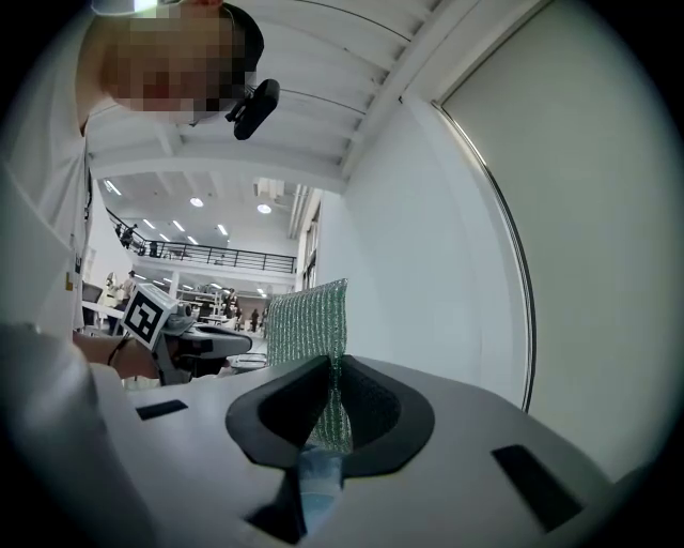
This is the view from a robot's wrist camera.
the point at (340, 177)/the point at (347, 132) closer to camera = The point at (347, 132)
farther target (the point at (421, 227), the point at (361, 173)) = The point at (361, 173)
measured depth of the point at (364, 273) = 1.14 m
farther item, the point at (454, 331) vs the point at (304, 126) = The point at (304, 126)
